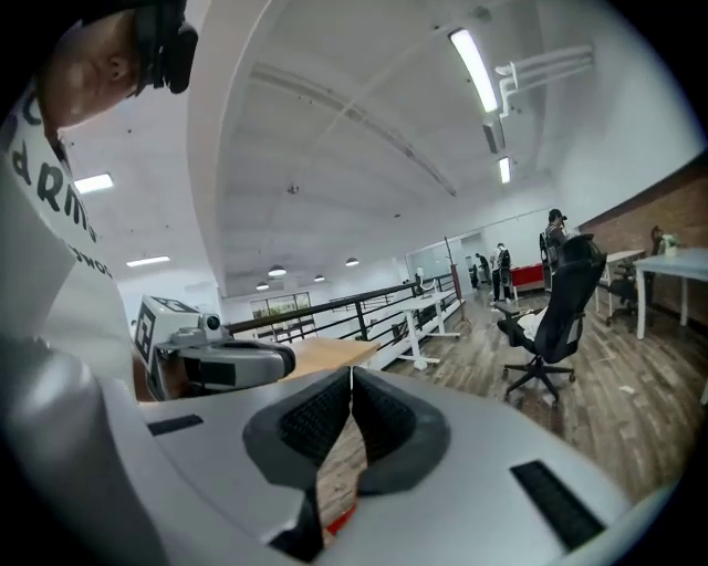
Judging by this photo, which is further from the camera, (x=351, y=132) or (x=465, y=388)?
(x=351, y=132)

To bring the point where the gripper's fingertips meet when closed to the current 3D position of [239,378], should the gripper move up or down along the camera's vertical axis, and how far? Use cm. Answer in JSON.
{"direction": "down", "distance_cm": 2.2}

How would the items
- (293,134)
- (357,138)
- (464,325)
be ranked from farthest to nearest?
(464,325)
(357,138)
(293,134)

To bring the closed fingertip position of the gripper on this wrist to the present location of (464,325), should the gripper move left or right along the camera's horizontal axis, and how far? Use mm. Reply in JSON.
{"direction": "right", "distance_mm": 2140}

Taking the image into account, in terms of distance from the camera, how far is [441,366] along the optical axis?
171.3cm

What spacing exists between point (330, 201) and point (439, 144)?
9.167 ft

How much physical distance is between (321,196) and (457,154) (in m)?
3.244

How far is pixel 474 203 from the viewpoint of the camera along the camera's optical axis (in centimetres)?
416.5

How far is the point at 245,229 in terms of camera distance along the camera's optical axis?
3882 millimetres

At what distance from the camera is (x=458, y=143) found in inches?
93.26

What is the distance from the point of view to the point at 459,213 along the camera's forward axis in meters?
4.543

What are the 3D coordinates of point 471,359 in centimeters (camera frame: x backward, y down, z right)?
(-162.3, 88.6, 138.8)

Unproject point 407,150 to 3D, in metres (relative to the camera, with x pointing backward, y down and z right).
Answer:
(-2.557, -2.515, 1.012)

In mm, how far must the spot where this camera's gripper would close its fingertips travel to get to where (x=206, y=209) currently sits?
2013

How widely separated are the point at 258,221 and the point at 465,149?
16.732 ft

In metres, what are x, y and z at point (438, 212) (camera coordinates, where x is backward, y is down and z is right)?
(-4.951, -2.395, 2.825)

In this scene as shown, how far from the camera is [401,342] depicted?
263.3cm

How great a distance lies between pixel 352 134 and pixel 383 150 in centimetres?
77.0

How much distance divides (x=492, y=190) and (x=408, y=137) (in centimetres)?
340.0

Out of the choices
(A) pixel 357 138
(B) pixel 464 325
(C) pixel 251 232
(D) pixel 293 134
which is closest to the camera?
(D) pixel 293 134

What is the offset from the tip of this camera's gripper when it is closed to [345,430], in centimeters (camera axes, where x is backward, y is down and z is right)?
(-98.8, 113.1, -5.8)

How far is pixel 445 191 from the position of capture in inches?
181.15

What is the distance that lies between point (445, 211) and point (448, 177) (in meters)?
1.326

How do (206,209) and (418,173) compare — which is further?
(418,173)

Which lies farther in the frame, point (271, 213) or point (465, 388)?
point (271, 213)

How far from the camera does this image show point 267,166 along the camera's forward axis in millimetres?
2331

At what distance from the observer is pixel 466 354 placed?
1.789m
